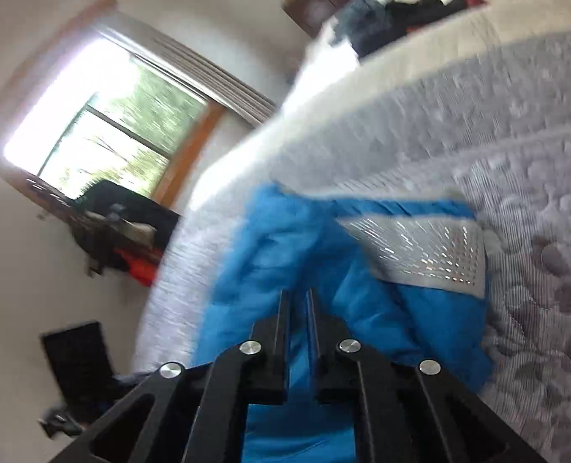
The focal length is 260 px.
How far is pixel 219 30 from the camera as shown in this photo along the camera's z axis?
206.8 cm

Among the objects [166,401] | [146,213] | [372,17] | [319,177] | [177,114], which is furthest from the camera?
[177,114]

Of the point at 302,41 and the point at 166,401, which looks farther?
the point at 302,41

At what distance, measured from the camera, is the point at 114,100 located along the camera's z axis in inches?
63.14

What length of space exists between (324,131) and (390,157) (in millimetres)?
168

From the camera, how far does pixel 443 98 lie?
212 millimetres

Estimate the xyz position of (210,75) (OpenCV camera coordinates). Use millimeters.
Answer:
(-655, -1328, 1857)

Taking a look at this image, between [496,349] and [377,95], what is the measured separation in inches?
13.35

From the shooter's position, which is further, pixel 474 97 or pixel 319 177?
pixel 319 177

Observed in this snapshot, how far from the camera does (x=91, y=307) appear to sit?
131.0cm

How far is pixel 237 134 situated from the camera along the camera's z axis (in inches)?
83.50

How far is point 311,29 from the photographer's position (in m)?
2.080

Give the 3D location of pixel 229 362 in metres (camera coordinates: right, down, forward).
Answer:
(-0.017, 0.039, 0.069)

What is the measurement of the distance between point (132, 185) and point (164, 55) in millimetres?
1137

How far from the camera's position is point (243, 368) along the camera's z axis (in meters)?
0.067

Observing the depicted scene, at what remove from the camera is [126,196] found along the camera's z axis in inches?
51.50

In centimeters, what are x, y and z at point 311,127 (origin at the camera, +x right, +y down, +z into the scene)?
(4.5, -18.6, 43.6)

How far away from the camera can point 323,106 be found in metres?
0.441

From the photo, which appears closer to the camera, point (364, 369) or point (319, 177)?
point (364, 369)

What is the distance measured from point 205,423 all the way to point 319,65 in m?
2.041

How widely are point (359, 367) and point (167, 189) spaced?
196.2 cm

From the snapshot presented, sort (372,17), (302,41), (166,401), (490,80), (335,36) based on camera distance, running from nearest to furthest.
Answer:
(166,401), (490,80), (372,17), (335,36), (302,41)

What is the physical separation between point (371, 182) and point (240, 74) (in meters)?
2.485
